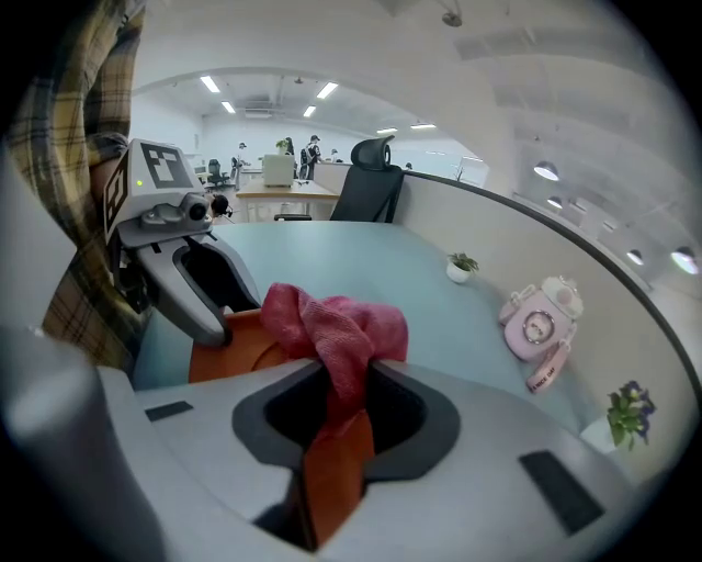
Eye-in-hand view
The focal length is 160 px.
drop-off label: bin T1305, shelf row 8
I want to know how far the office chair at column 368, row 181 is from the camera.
Somewhere near 77.2 cm.
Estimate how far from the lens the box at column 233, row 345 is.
The camera is 11.0 cm from the box at column 233, row 345.
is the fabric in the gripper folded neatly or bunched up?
it's bunched up and crumpled.
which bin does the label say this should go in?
it should go in bin T1305.
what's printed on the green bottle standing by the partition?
the bottle there is actually pink, not green, and it has a round emblem on its front.
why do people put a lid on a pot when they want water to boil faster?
the lid traps heat and steam, so less energy escapes and the water heats up quicker.
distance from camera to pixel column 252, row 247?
38.2 cm, roughly.
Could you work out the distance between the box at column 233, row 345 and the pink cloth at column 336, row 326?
My estimate is 8.8 cm.
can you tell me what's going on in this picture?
a gripper is holding some fabric over a pale blue-green desk, with a second gripper next to it, small potted plants along a partition and a bright office behind.
